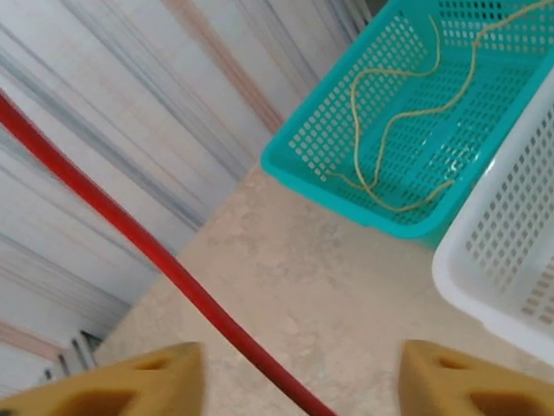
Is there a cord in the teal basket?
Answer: Yes, a pale yellow cord lies in the teal basket.
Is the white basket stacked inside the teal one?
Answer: No, the white basket sits beside the teal one.
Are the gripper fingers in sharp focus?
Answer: No, the yellowish fingers at the bottom edge are blurry.
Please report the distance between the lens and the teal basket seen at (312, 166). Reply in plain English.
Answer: The distance between the camera and the teal basket seen at (312, 166) comes out to 59.9 centimeters.
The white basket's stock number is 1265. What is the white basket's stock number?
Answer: It is 1265.
